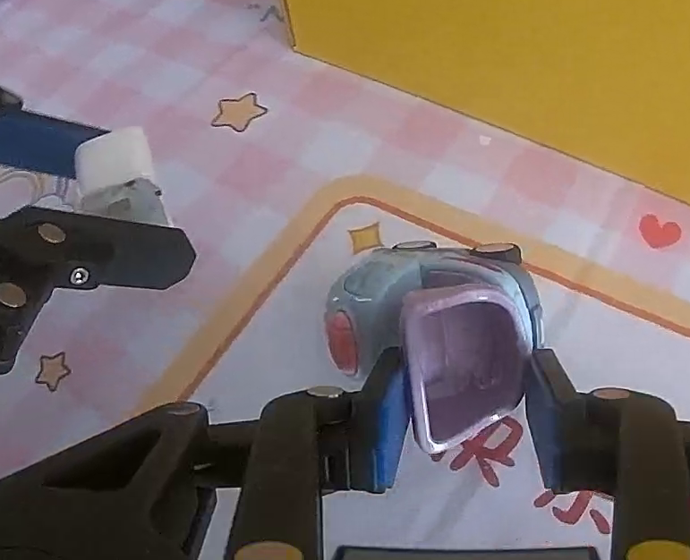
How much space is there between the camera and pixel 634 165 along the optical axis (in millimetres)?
239

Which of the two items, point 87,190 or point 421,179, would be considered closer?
point 87,190

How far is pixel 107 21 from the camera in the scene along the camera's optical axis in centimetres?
36.4

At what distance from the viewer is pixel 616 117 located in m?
0.226

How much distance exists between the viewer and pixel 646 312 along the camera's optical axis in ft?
0.710

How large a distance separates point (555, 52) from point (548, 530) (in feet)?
0.533

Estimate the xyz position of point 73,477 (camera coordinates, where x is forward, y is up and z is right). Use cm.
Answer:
(7.6, -2.5, -3.4)

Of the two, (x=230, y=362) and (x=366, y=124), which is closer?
(x=230, y=362)

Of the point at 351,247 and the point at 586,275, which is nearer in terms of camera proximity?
the point at 586,275

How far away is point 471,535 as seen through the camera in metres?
0.185

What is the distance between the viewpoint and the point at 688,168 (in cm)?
22.3

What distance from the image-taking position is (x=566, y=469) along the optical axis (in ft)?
0.324

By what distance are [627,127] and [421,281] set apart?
0.136 m

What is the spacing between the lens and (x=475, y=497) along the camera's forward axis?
0.191 meters

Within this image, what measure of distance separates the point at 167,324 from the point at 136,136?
75 millimetres

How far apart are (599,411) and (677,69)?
5.82 inches

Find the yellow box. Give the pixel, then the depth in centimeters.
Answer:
[577, 14], 20.3 centimeters

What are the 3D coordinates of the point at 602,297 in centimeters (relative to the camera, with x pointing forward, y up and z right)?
(22.2, -0.7, 9.0)
